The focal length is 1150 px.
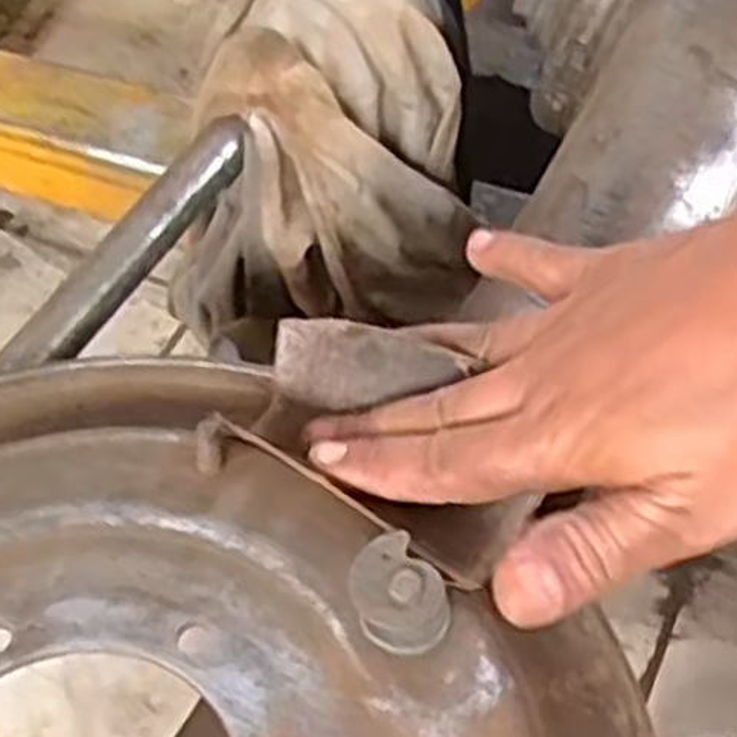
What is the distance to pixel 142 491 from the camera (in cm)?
35.8

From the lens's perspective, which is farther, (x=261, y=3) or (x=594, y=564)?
(x=261, y=3)

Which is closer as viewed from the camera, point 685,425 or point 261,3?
point 685,425

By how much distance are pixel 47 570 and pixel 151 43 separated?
796 mm

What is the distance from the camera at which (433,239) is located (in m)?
0.54

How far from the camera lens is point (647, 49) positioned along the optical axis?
1.493 ft

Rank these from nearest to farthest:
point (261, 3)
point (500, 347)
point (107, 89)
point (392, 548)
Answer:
1. point (392, 548)
2. point (500, 347)
3. point (261, 3)
4. point (107, 89)

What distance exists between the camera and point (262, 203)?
0.49 m

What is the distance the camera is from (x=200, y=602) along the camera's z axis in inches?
13.22

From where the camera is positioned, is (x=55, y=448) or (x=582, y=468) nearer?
(x=582, y=468)

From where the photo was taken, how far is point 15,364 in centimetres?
41.4

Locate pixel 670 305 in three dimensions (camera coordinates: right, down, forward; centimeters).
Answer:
(8.1, -1.7, 30.6)

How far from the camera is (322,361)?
0.38m

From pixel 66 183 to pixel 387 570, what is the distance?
1.740ft

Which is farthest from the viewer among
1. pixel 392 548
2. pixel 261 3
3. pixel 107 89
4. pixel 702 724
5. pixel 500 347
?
pixel 107 89

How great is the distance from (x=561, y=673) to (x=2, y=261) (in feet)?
2.27

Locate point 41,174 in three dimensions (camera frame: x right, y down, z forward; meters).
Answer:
(-0.219, -0.130, 0.777)

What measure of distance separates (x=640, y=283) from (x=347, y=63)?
22.3 centimetres

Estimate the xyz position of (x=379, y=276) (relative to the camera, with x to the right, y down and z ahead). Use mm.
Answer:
(5, -42, 520)

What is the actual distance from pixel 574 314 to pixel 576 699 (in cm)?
11.0

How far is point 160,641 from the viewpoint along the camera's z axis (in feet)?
1.07

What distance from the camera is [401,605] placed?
313 mm

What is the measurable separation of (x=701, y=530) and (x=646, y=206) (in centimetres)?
17.4
